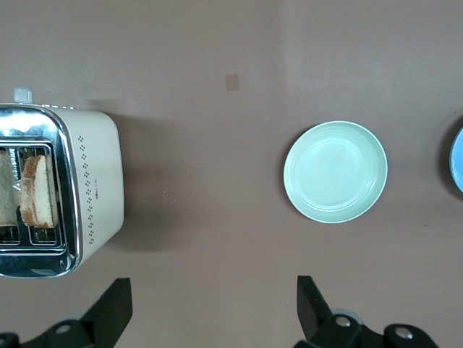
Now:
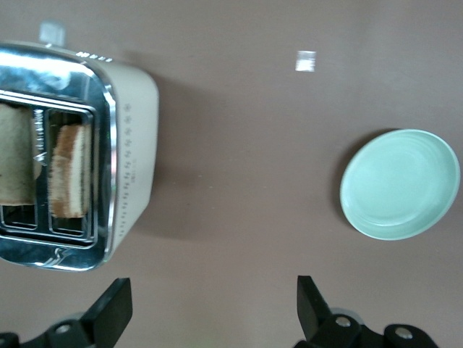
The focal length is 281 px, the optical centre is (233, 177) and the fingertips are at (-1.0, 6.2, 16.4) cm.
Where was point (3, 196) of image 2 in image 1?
out of view
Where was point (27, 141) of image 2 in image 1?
[8, 175]
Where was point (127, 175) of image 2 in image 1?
[89, 191]
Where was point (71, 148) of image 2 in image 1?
[34, 171]
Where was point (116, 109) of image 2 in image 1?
[68, 139]
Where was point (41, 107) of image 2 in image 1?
[13, 147]
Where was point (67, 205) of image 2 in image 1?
[34, 214]
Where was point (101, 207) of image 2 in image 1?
[66, 218]
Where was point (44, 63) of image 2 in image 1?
[12, 115]
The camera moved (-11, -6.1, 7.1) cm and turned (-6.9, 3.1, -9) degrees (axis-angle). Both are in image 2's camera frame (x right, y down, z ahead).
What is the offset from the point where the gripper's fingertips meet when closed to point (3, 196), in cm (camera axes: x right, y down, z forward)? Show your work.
Same point in image 1: out of view, so can't triangulate
Depth by eye ~ 28.6 cm
Right of the camera ~ -23.7 cm
Down from the camera ~ 2.0 cm
From the fingertips = (right, down, depth) - fingertips = (-23.7, 2.0, 28.6) - (-1.0, 6.2, 16.4) = (-22.7, -4.2, 12.2) cm
Between the fingers? no
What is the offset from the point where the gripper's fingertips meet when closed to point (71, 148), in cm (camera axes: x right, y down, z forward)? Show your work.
Same point in image 1: (34, 171)
Lens distortion: small
With the camera's turn undone = (34, 171) rotated by (6.9, -3.1, 9) degrees = (13, 102)
Parallax in x = 13 - 71 = -58 px
Pixels from centre = 13 - 233 = -220 px
Depth = (focal length * move right - pixels from centre * move ahead) / parallax = (281 * (-11) - (-220) * 7.1) / (-58) = (-3091 - (-1562)) / (-58) = -1529 / (-58) = 26.4 cm
Right of the camera ~ -15.4 cm
Down from the camera ~ -2.7 cm
From the fingertips = (right, down, depth) - fingertips = (-15.4, -2.7, 26.4) - (-1.0, 6.2, 16.4) = (-14.4, -8.9, 10.0) cm
Between the fingers? no
